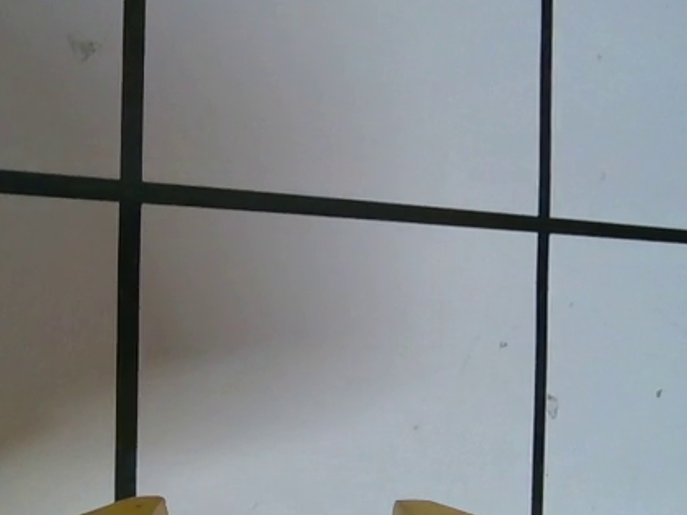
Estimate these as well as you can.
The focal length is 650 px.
I need to know: is the spot at pixel 570,445 nearer the camera than the spot at pixel 136,167 is?
A) No B) Yes
-> A) No
I need to know: is the spot at pixel 69,311 nearer the camera than the spot at pixel 427,353 is?
A) No B) Yes
-> B) Yes
How far apart are the spot at pixel 133,97 and the spot at pixel 570,445 in real space, point to point?
A) 0.018 meters B) 0.035 meters C) 0.068 meters D) 0.131 meters
-> D) 0.131 meters
Please give distance of the spot at pixel 51,72 from the spot at pixel 427,353.
A) 0.150 meters B) 0.094 meters C) 0.239 meters D) 0.059 meters
-> B) 0.094 meters
What is the distance between the camera and the spot at pixel 51,72?
A) 0.055 meters B) 0.106 meters
-> B) 0.106 meters
